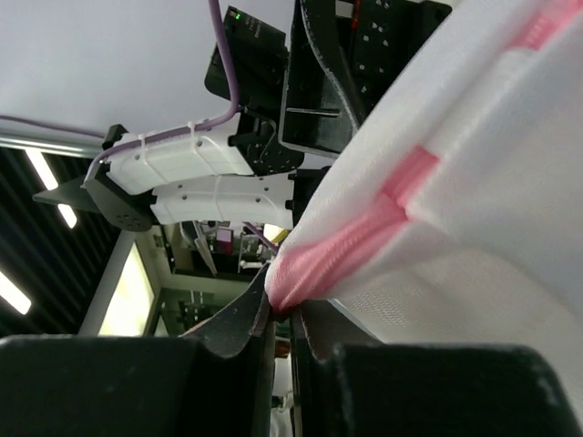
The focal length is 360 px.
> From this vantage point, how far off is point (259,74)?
295 mm
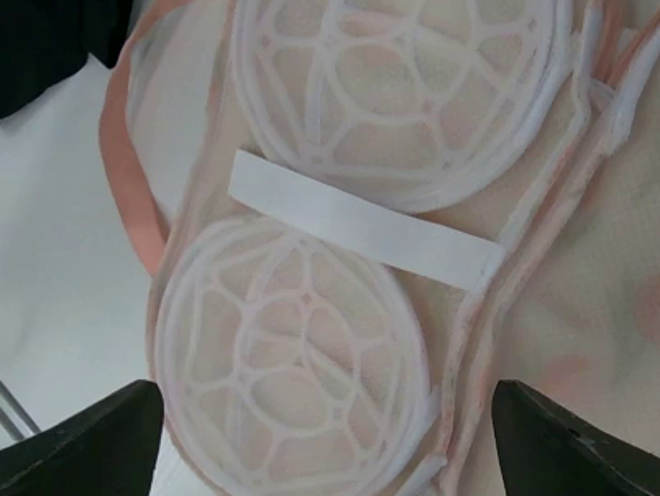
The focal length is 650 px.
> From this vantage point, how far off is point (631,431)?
246 mm
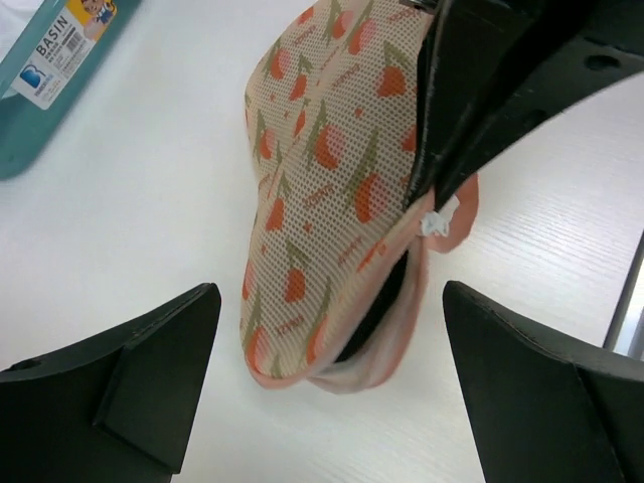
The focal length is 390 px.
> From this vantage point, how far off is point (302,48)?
283 mm
